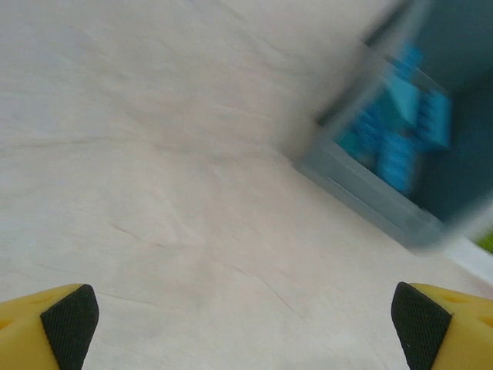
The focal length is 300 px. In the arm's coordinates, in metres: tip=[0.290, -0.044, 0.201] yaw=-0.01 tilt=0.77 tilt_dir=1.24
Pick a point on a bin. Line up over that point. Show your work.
Bin: at (385, 200)
Going straight down, the gripper lands at: (182, 279)
Gap right in the image ≈ 0.172 m
Gap up in the image ≈ 0.067 m
Image right, in the arm's axes = (cos(yaw), sin(yaw)) = (cos(-0.01), sin(-0.01)) = (1.000, -0.010)
Image up, in the arm's axes = (-sin(yaw), cos(yaw)) = (0.010, 1.000)
Move = gap right · image right + gap up · image up = 0.172 · (1.000, -0.010) + 0.067 · (0.010, 1.000) = (0.173, 0.065) m
New position = tip + move = (0.290, -0.044) + (0.173, 0.065) = (0.463, 0.021) m
Length of the move = √(0.173² + 0.065²) = 0.185 m
Lined up already (within 0.02 m)? 0.185 ≥ 0.02, so no
